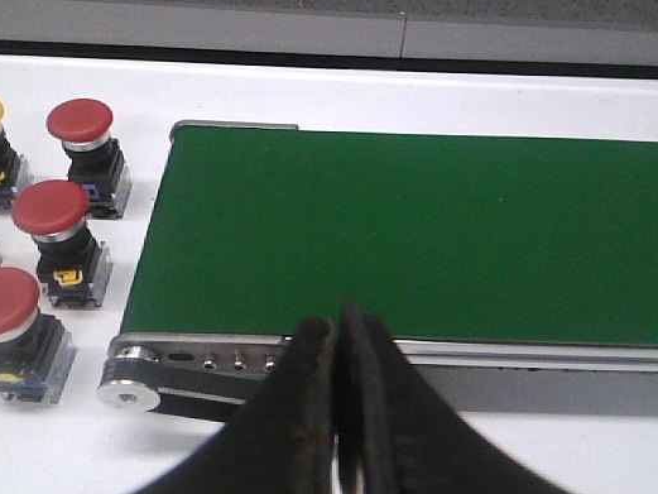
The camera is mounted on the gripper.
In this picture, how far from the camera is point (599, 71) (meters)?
0.557 meters
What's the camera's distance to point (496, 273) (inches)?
12.6 inches
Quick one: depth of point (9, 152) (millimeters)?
408 millimeters
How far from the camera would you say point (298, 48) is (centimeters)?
54.1 centimeters
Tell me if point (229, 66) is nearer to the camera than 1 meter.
Yes
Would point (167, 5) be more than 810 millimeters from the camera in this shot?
No
